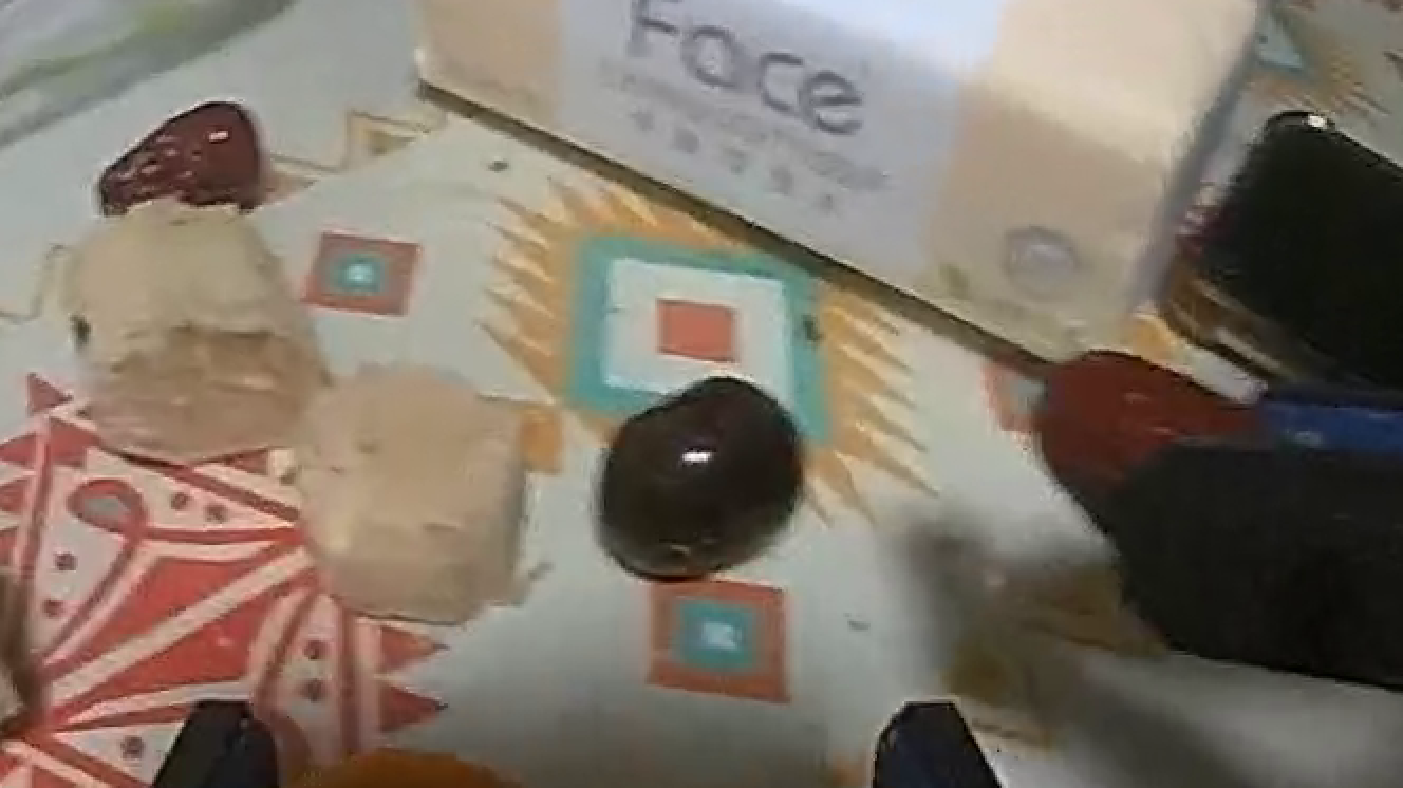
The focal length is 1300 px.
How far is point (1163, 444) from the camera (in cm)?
10.9
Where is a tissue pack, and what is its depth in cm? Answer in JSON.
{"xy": [835, 36], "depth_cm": 18.0}
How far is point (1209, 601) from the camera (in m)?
0.10
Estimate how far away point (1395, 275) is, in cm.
20.6
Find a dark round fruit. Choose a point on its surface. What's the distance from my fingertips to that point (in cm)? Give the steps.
Where the fingertips would meet: pixel (576, 733), depth ~ 13.1 cm
Dark round fruit: pixel (698, 476), depth ~ 16.2 cm
Ahead = object depth - fingertip depth = 16.2 - 13.1 = 3.1 cm
Right of the fingertips ~ 1.5 cm
Down from the fingertips ~ -2.4 cm
Straight-line distance = sqrt(ahead**2 + right**2 + down**2) = sqrt(3.1**2 + 1.5**2 + (-2.4)**2) = 4.2 cm
